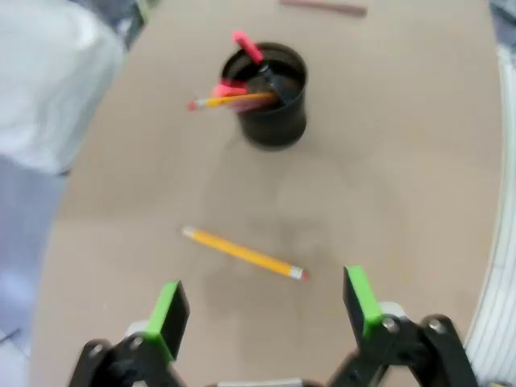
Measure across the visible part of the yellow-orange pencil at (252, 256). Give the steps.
Physical size: about 15.8 cm
Edge pixels: (182, 230), (308, 277)
Apparent size = sqrt((308 - 182)^2 + (277 - 230)^2) = 134 px
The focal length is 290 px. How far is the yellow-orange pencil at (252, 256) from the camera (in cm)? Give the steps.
Depth = focal length * physical size / apparent size = 290 * 15.8 / 134 = 34.2 cm
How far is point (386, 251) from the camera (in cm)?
30.7
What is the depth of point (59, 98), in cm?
42.8
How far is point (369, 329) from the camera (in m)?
0.097
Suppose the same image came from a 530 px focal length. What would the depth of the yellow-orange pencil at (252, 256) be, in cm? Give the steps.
Depth = focal length * physical size / apparent size = 530 * 15.8 / 134 = 62.5 cm
